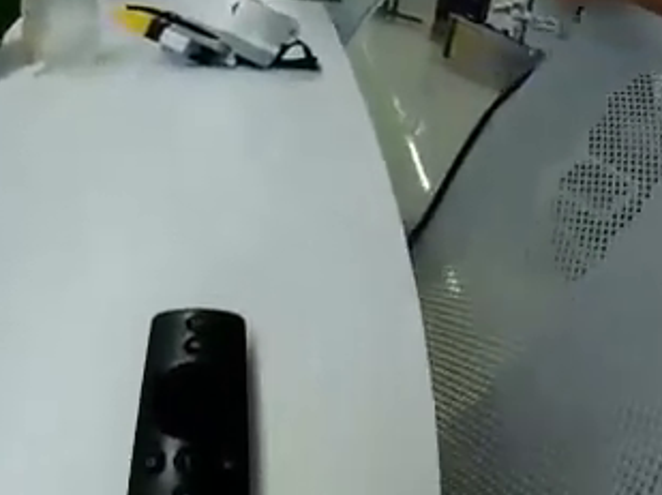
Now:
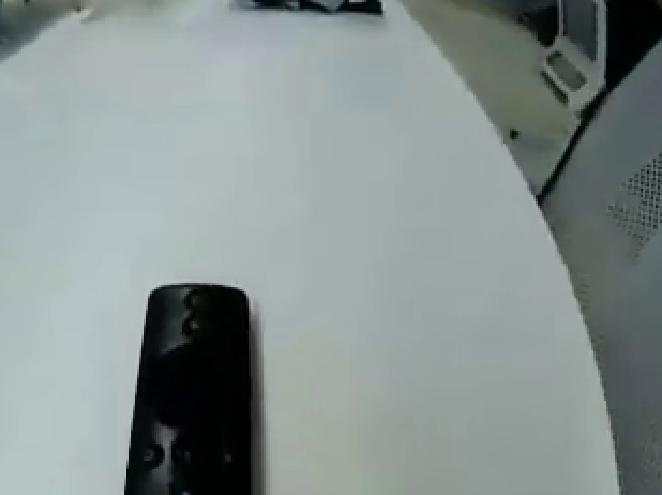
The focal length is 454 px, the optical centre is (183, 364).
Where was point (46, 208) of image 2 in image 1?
out of view
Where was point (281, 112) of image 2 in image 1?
[152, 161]
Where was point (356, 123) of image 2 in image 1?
[223, 169]
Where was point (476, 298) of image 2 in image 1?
[283, 336]
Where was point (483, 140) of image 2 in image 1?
[368, 183]
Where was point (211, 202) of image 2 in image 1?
[45, 242]
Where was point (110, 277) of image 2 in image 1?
out of view
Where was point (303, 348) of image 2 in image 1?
[67, 371]
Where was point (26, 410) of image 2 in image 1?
out of view
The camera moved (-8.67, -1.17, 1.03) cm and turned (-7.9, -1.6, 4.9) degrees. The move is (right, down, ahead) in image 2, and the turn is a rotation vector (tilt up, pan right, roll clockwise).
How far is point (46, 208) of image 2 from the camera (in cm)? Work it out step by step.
Same point in image 1: out of view, so can't triangulate
Depth by eye: about 21.6 cm
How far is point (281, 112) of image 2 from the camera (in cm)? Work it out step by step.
Same point in image 1: (152, 161)
Lens distortion: too large to triangulate
Depth by eye: about 24.6 cm
